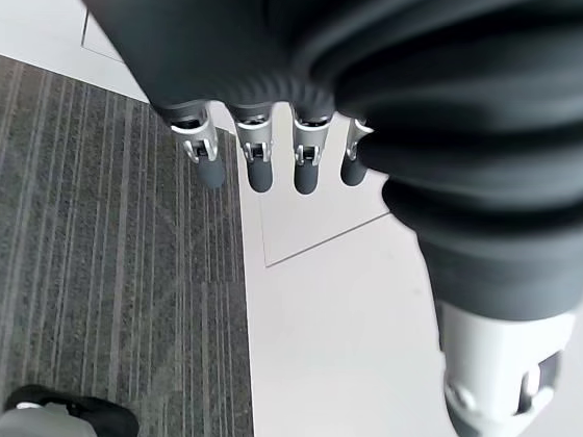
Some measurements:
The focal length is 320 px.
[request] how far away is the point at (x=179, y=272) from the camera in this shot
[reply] In this image, the depth of the point at (x=179, y=272) is roughly 66.4cm.
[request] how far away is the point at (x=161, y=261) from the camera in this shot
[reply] In this image, the depth of the point at (x=161, y=261) is roughly 65.1cm.
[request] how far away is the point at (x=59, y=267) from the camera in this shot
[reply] In this image, the depth of the point at (x=59, y=267) is roughly 55.5cm.
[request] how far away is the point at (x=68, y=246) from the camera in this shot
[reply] In this image, the depth of the point at (x=68, y=246) is roughly 57.3cm.
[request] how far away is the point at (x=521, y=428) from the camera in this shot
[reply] In this image, the depth of the point at (x=521, y=428) is roughly 6.0cm.
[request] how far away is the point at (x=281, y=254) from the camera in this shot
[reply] In this image, the depth of the point at (x=281, y=254) is roughly 64.1cm.
